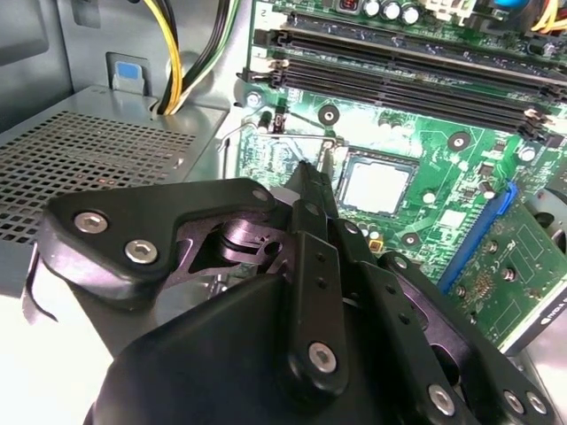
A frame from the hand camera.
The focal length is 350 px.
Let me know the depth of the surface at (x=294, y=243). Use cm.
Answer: approx. 9.9 centimeters
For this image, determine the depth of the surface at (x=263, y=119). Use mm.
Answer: approx. 202 millimeters
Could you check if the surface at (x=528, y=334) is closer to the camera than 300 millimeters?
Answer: yep
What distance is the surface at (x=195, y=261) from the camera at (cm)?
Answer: approx. 10.6 centimeters
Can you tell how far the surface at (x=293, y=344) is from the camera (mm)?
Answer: approx. 65 millimeters
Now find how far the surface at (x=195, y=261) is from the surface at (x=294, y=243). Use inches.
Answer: approx. 1.2 inches
